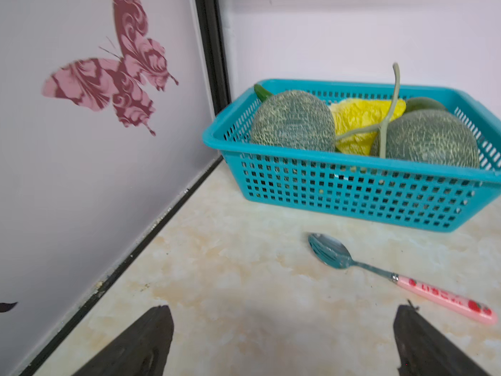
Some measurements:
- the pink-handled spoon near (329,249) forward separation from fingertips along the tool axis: 135 mm
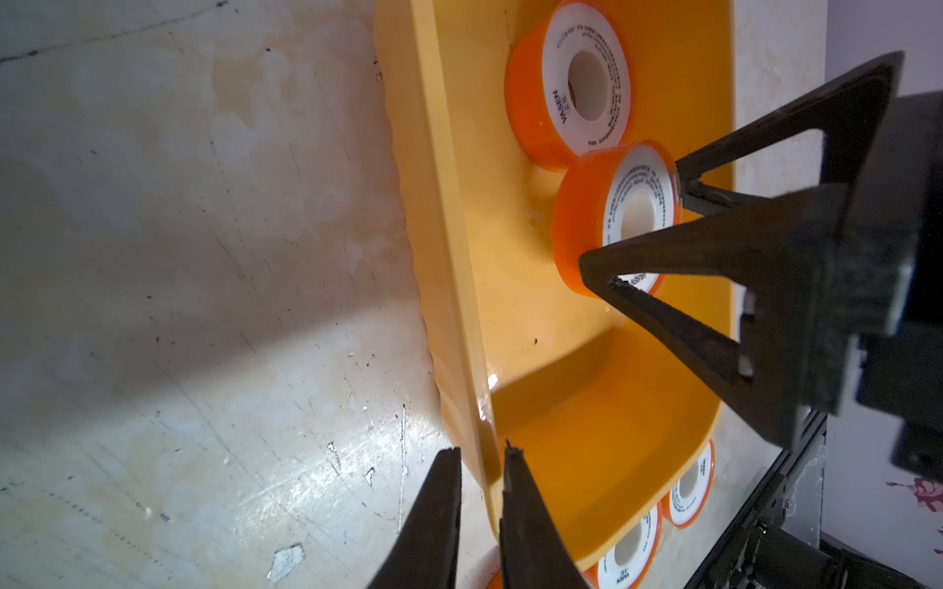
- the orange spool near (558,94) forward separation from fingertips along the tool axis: 108 mm
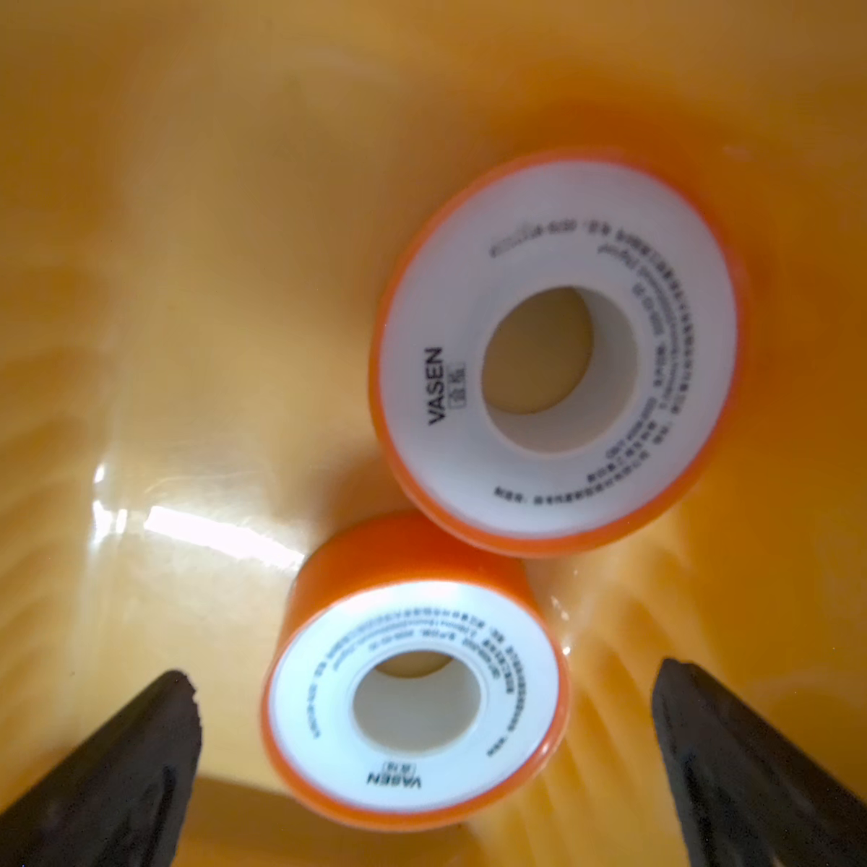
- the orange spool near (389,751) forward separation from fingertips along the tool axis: 12 mm
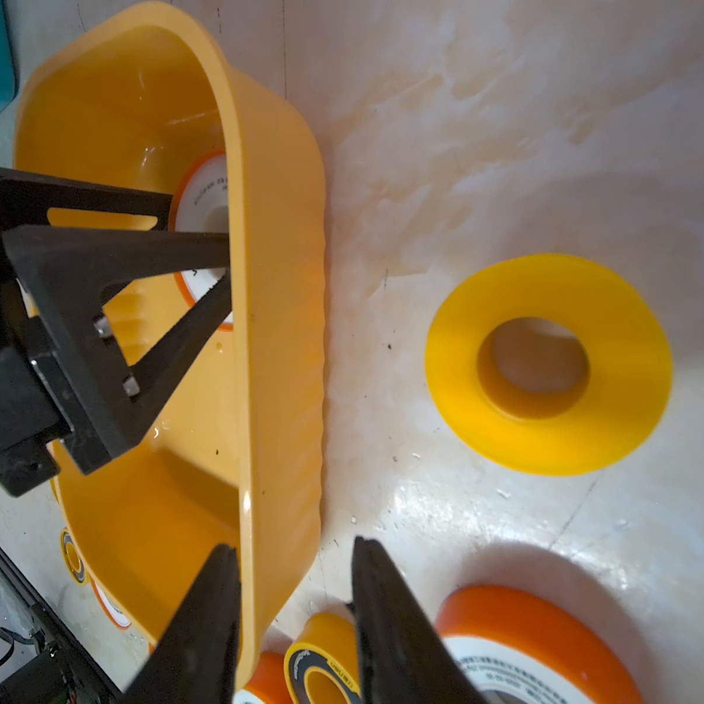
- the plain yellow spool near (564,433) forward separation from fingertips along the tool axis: 24 mm
